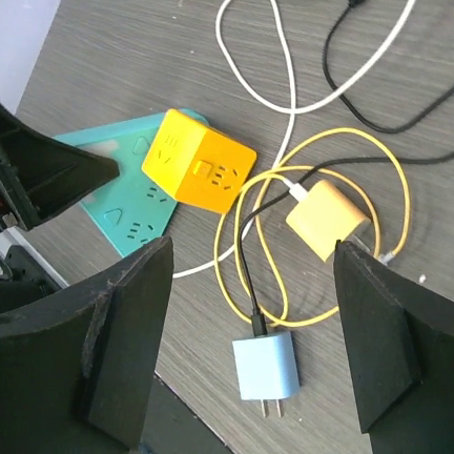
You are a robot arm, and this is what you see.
Operator: To slide the pale yellow plug away from the yellow socket cube @ 197,164, which way should I push it, left or right, from the camera's view?
1) right
2) left
Robot: 1
Operator: From the camera's view, which of the two is not the leftmost: the yellow socket cube @ 197,164 or the pale yellow plug?
1) the yellow socket cube
2) the pale yellow plug
Robot: 2
